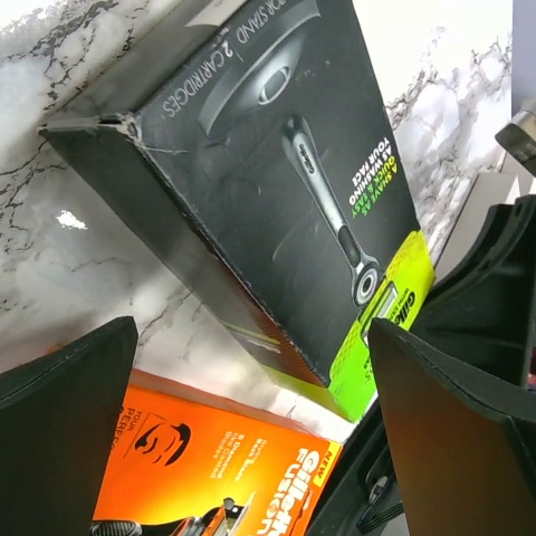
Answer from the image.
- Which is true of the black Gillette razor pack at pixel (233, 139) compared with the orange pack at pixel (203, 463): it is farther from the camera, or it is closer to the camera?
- closer
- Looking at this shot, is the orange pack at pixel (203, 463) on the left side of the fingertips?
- yes
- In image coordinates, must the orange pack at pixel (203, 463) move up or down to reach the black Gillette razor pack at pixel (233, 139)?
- up
